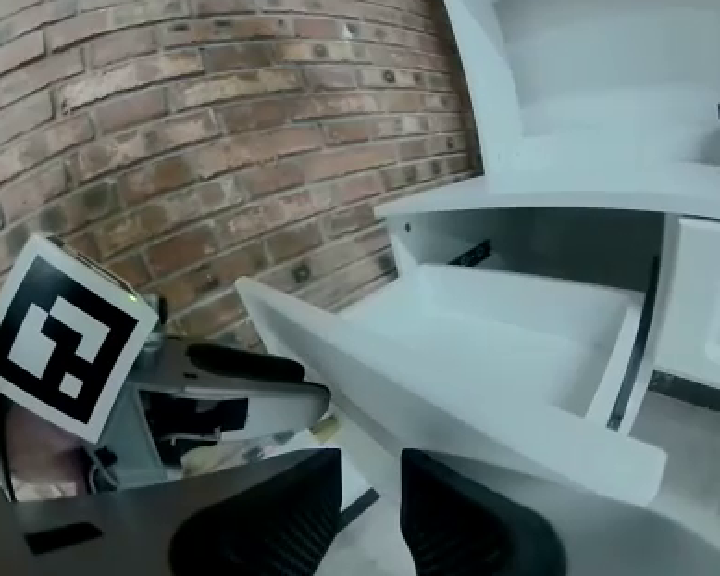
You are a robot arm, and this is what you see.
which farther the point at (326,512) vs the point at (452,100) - the point at (452,100)
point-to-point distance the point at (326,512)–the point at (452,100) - 0.93 meters
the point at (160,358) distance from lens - 0.13 meters
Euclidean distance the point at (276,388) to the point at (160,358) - 0.07 meters
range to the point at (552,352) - 0.28 meters
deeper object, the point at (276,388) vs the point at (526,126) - the point at (526,126)
